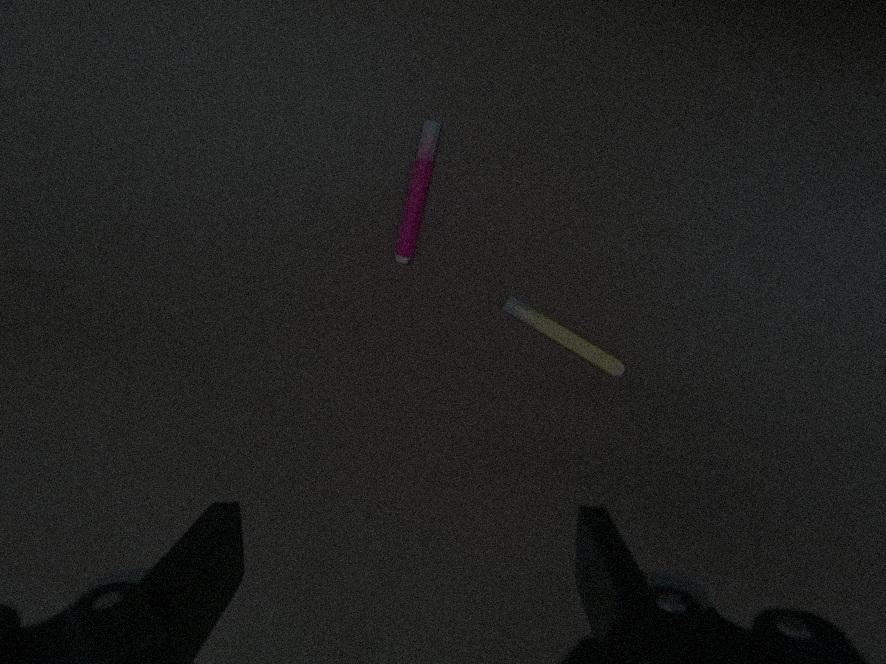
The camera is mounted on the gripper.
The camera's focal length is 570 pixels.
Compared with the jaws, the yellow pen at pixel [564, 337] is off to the right.
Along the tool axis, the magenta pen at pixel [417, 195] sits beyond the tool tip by 15.2 inches.
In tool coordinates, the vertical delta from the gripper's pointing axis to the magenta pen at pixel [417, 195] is 5.0 inches up.
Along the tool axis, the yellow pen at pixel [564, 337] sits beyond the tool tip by 15.3 inches.
